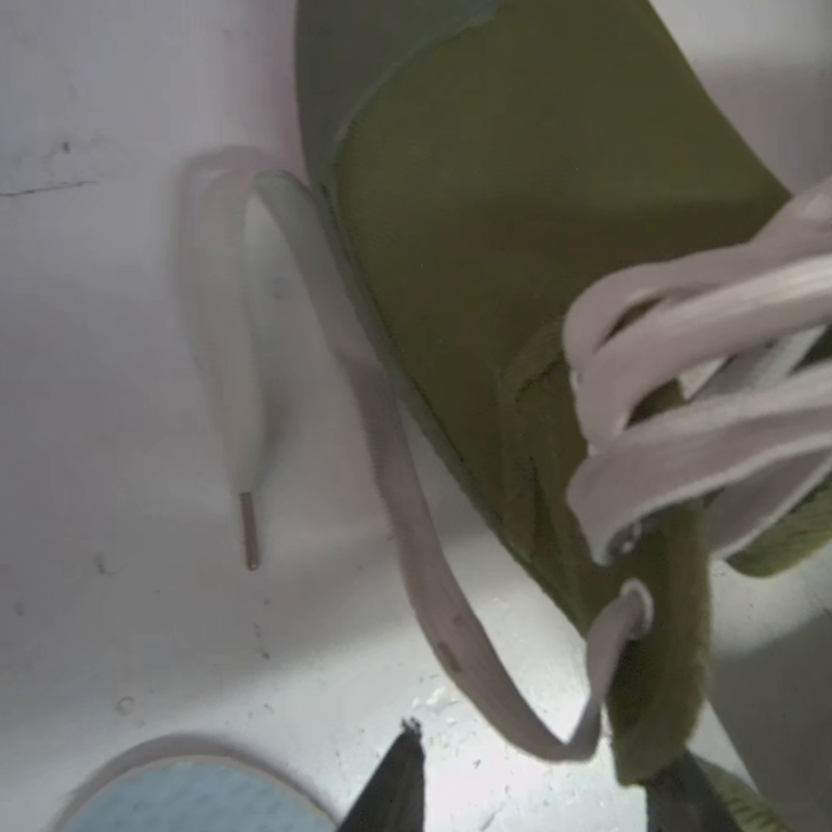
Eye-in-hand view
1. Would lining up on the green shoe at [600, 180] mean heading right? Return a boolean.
true
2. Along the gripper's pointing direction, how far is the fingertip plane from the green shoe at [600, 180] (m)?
0.065 meters
